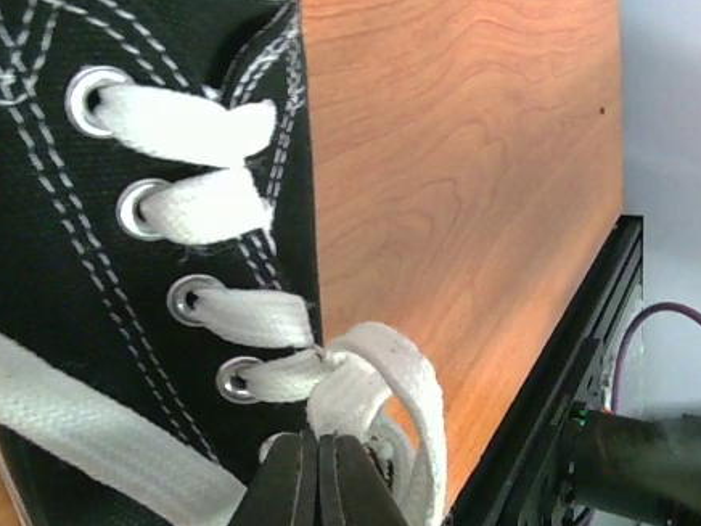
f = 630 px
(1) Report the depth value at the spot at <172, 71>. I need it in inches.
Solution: Roughly 3.4 inches from the viewpoint.
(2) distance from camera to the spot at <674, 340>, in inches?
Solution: 27.6 inches from the camera.
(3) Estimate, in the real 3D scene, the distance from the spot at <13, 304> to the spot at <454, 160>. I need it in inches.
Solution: Close to 8.5 inches.
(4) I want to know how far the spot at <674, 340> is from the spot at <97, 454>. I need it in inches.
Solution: About 28.6 inches, straight-line.
